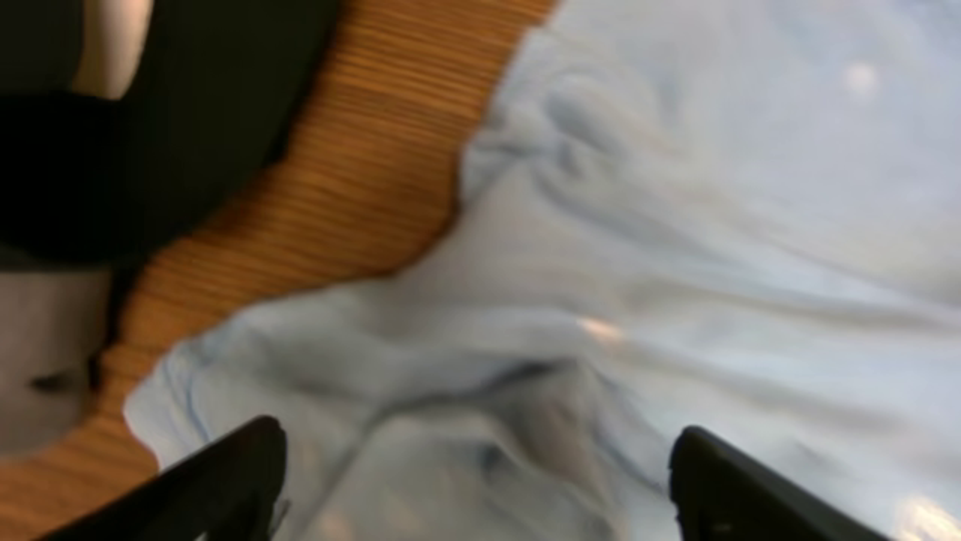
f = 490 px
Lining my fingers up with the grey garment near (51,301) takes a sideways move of 12.5 cm to the left.
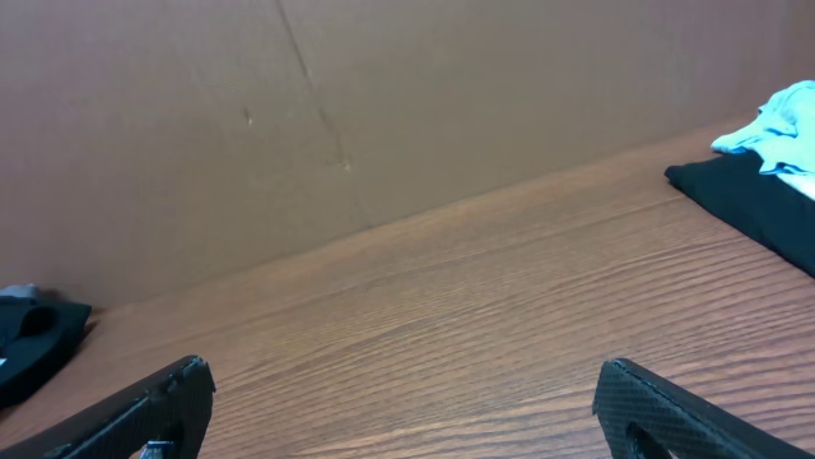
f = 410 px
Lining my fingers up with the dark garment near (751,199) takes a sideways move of 33.1 cm to the right.
